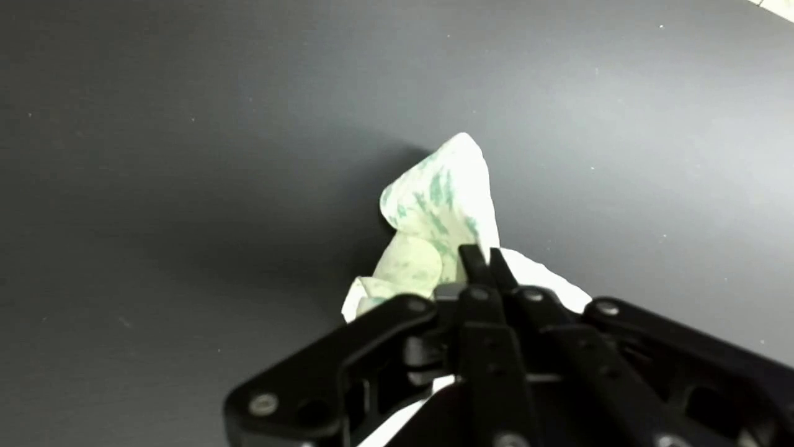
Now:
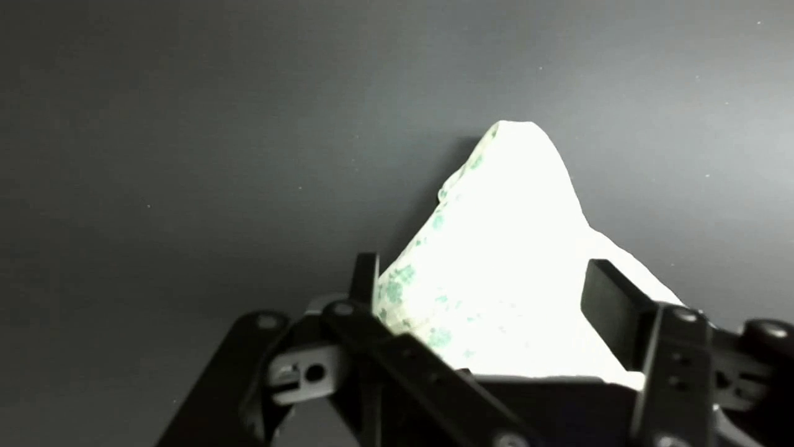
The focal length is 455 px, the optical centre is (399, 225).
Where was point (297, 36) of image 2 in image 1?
out of view
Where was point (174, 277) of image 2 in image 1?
[53, 194]
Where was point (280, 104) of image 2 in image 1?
[179, 30]
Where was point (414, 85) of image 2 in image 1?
[321, 32]
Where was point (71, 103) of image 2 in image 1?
out of view
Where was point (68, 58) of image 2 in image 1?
out of view
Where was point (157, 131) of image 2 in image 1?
[43, 38]
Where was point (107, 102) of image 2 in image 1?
out of view
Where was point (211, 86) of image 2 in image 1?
out of view
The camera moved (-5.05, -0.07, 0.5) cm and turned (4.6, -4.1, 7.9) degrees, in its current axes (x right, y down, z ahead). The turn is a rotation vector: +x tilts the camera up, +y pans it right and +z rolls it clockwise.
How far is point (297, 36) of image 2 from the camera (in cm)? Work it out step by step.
Match in image 1: out of view, so can't triangulate
Estimated depth ≈ 28.0 cm
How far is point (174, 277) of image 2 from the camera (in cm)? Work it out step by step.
Match in image 1: (53, 194)
Lens distortion: small
Corrected for the turn = (53, 194) rotated by (-4.6, 4.1, -7.9) degrees = (103, 274)
Shift in x = 103 − 174 = -71 px
Pixels from centre = 103 − 399 = -296 px
Depth = (focal length × move right − pixels from centre × move ahead) ÷ shift = (455 × (-5.05) − (-296) × 0.5) ÷ (-71) = (-2297.75 − (-148)) ÷ (-71) = -2149.75 ÷ (-71) = 30.3 cm
